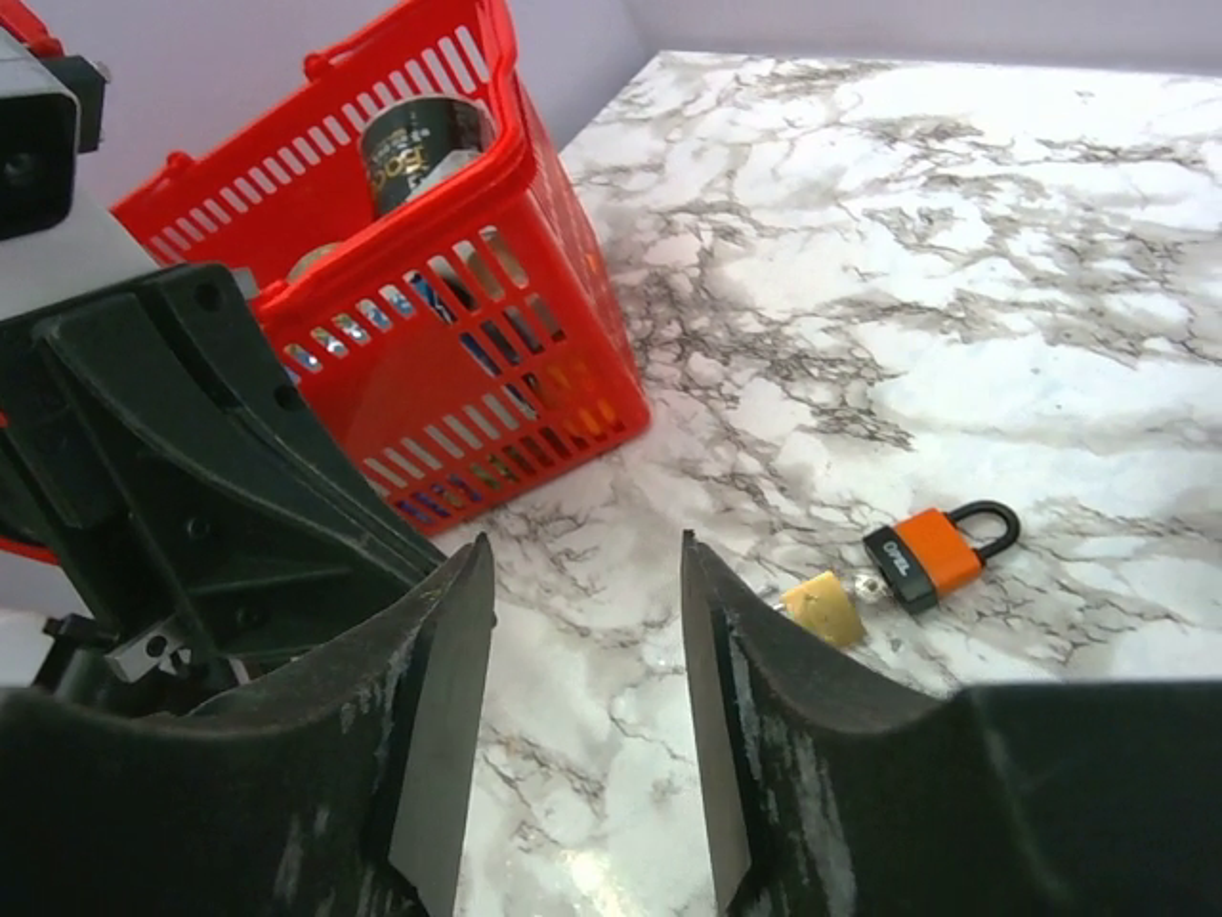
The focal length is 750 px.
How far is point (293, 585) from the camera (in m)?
0.20
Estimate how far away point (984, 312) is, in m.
0.46
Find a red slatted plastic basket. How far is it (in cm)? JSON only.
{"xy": [461, 405], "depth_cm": 46.5}
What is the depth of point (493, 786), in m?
0.44
